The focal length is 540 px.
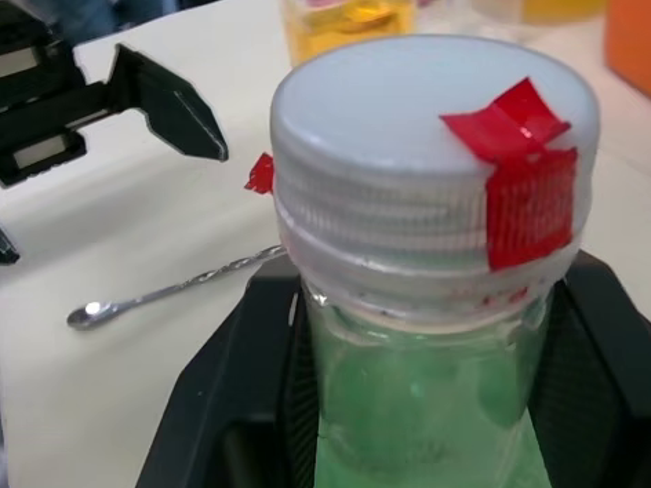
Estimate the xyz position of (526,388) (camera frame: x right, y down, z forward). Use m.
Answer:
(0.028, 0.020, 0.075)

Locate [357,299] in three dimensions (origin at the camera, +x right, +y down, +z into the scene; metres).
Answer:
(0.004, 0.006, 0.062)

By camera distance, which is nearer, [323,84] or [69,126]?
[323,84]

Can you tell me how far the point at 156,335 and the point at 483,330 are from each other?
0.264 meters

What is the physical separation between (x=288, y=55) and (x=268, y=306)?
0.503m

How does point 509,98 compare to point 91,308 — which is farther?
point 91,308

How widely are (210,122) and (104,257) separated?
7.36 inches

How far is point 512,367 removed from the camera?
7.0 centimetres

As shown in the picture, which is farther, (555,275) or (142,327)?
(142,327)

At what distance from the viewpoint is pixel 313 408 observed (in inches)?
2.92

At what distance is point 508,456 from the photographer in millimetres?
81

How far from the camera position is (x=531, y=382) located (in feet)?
0.247

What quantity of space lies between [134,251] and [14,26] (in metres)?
0.181

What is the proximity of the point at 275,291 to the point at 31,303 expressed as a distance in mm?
312

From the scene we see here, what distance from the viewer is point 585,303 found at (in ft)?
0.212

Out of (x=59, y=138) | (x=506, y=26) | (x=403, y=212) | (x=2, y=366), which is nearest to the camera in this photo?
(x=403, y=212)

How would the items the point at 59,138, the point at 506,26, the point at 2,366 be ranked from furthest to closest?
the point at 506,26
the point at 2,366
the point at 59,138

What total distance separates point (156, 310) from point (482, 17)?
364mm

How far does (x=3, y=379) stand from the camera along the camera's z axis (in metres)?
0.293

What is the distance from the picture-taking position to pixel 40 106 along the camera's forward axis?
204mm

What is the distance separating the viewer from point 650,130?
14.62 inches

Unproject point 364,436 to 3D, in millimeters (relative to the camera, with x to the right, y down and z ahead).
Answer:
(6, 27, 78)

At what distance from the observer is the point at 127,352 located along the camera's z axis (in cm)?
29.5
